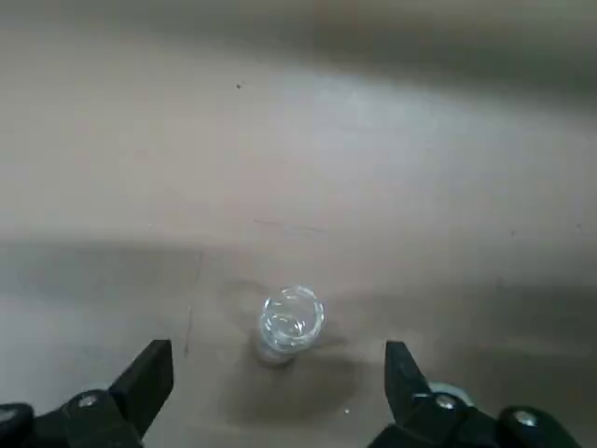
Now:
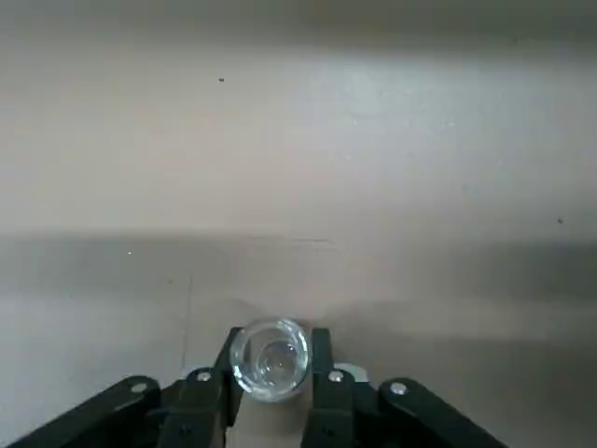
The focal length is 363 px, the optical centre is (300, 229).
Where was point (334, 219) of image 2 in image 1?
[327, 212]
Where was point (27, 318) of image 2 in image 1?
[58, 270]
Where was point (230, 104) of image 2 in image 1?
[245, 107]
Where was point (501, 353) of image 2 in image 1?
[456, 333]
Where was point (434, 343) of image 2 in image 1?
[402, 320]
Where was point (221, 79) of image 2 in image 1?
[238, 86]
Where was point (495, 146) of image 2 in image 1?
[466, 165]
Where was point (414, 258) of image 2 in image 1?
[391, 250]
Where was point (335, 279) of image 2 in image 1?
[324, 261]
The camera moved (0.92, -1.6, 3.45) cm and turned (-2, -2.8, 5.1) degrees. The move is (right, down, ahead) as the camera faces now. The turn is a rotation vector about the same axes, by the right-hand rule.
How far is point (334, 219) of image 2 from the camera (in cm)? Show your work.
Same point in image 1: (327, 212)
Lens distortion: small
Without the rotation = (327, 212) rotated by (2, 2.8, -5.1) degrees = (343, 196)
Disparity in y = 196 - 219 = -23 px
Pixels from centre = 196 - 229 = -33 px
Depth = (focal length × move down - pixels from centre × move ahead) / disparity = (363 × (-1.6) - (-33) × 3.45) / (-23) = (-580.8 - (-113.85)) / (-23) = -466.95 / (-23) = 20.3 cm
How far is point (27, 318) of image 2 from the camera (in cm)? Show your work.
Same point in image 1: (58, 270)
Lens distortion: small
Without the rotation = (58, 270) rotated by (2, 2.8, -5.1) degrees = (88, 276)
Disparity in x = 88 - 27 = 61 px
Pixels from centre = 88 - 300 = -212 px
Depth = (focal length × move right - pixels from centre × move ahead) / disparity = (363 × 0.92 - (-212) × 3.45) / 61 = (333.96 - (-731.4)) / 61 = 1065.36 / 61 = 17.5 cm
